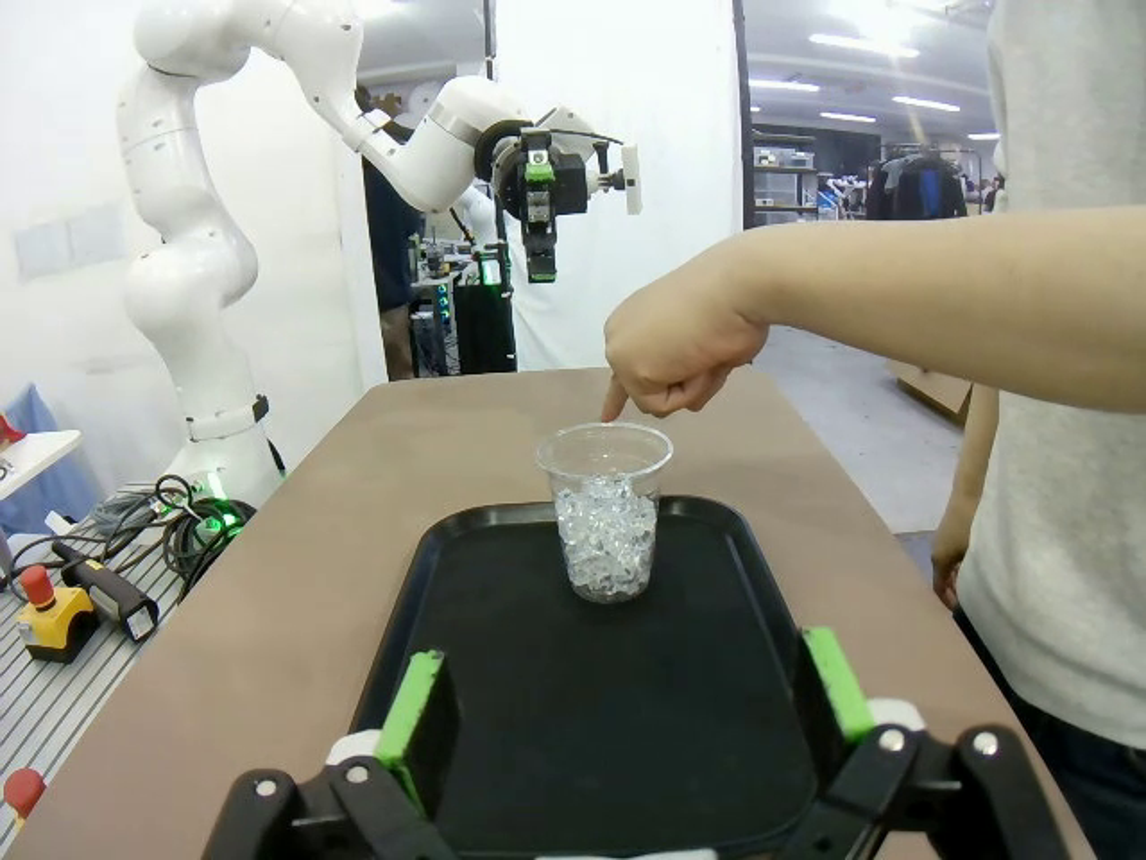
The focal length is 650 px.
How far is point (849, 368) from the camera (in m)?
3.708
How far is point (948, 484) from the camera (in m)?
2.310
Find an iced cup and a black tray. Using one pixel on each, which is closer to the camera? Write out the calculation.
Iced cup: pixel (586, 448), depth ≈ 43.9 cm
Black tray: pixel (634, 726), depth ≈ 32.1 cm
Depths: 32.1 < 43.9
Closer to the camera: black tray
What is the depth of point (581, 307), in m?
2.584
